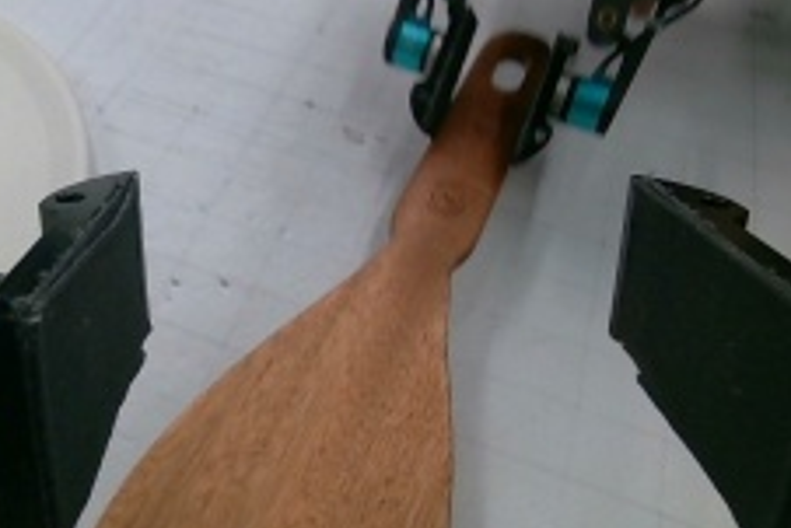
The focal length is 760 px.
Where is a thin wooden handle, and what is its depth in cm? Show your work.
Position in the image: (449, 197)
Endpoints: (443, 128), (508, 161)
Size in pixels = √((508 - 443)² + (161 - 128)²) = 73 px
Actual size ≈ 2.2 cm
Distance from the camera = focal length · actual size / size in pixels = 760 · 2.2 / 73 = 22.9 cm
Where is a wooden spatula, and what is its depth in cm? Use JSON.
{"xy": [278, 508], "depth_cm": 17.2}
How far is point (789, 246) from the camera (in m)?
0.248
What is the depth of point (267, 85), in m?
0.279
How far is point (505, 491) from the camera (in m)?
0.191
